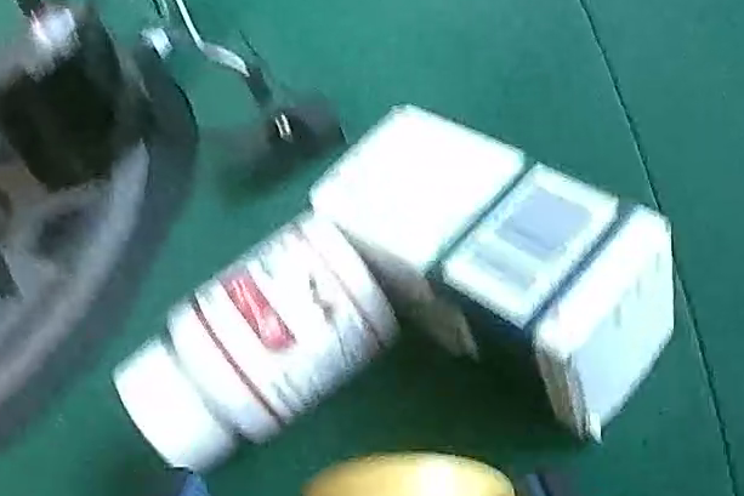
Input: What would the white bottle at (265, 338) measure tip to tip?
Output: Approx. 6.0 centimeters.
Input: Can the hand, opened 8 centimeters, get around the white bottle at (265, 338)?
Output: Yes.
